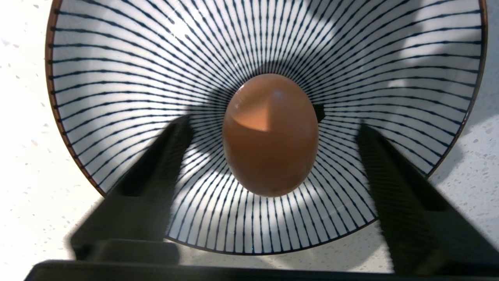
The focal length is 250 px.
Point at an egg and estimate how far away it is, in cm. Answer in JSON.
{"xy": [270, 134], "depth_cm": 9.7}
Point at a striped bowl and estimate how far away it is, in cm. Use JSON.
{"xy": [116, 58], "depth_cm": 10.8}
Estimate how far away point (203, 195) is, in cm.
16.1
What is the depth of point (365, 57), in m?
0.116
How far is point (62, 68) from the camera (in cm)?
9.5
